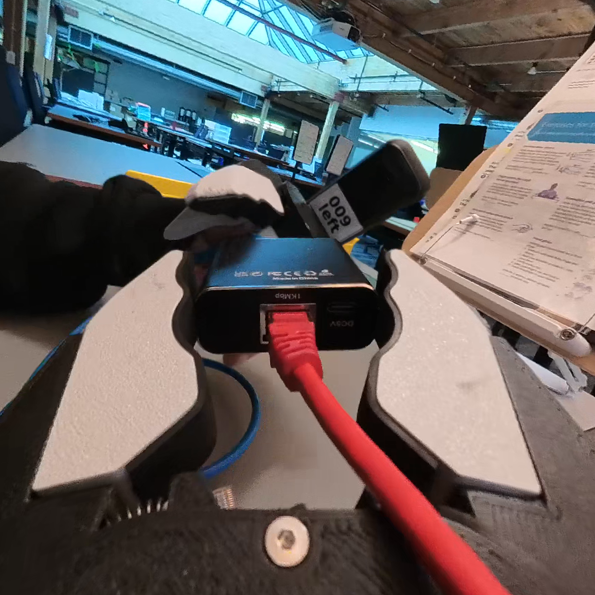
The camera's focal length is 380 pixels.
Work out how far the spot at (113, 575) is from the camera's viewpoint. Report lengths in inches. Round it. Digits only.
2
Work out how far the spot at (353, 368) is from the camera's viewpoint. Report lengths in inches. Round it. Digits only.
16
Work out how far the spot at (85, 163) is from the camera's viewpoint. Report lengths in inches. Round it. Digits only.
38
